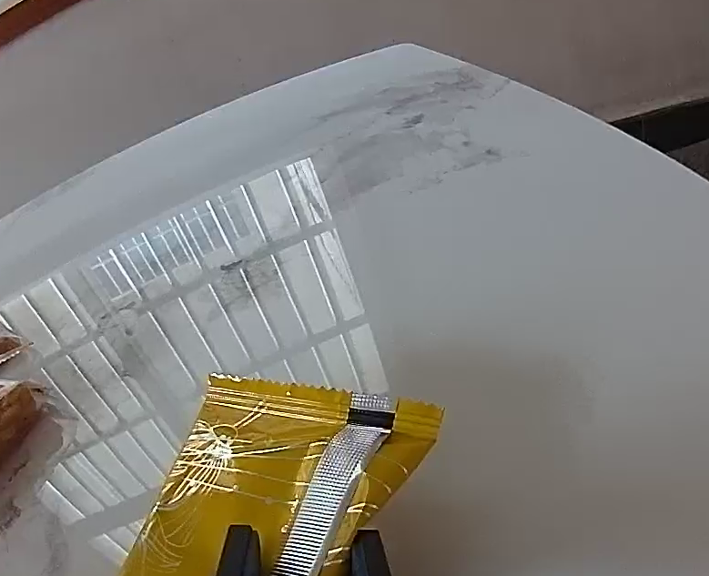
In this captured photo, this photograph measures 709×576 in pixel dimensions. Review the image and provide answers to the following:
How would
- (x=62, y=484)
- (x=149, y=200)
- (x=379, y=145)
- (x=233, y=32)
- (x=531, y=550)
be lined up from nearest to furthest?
1. (x=531, y=550)
2. (x=62, y=484)
3. (x=379, y=145)
4. (x=149, y=200)
5. (x=233, y=32)

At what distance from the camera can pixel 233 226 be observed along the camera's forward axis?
308 millimetres

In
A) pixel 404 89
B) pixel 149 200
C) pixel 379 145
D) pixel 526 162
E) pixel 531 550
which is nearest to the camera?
pixel 531 550

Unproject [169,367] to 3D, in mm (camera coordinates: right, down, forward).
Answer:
(-76, 31, 220)

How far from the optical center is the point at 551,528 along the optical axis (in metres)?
0.124

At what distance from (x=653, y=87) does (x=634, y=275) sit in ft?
5.133

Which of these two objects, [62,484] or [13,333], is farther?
[13,333]

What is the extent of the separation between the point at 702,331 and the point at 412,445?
11.1cm

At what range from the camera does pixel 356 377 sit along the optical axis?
0.609 feet

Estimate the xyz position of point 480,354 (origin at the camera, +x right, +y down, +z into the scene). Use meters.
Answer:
(0.041, 0.021, 0.180)

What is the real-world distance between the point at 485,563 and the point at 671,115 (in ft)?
5.737

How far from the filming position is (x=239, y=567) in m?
0.092

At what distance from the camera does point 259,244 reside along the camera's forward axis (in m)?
0.282

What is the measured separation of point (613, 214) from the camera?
0.225 metres

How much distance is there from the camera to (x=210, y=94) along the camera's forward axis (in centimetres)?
109.7

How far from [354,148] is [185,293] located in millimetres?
150

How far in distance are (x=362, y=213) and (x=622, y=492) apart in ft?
0.609

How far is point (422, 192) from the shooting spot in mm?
279

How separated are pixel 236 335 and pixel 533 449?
0.128 meters

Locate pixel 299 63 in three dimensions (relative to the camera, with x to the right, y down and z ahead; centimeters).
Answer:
(-10.5, -48.3, 112.5)

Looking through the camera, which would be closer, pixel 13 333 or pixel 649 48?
pixel 13 333

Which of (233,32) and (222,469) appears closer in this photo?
(222,469)

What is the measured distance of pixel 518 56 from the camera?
125.8 centimetres
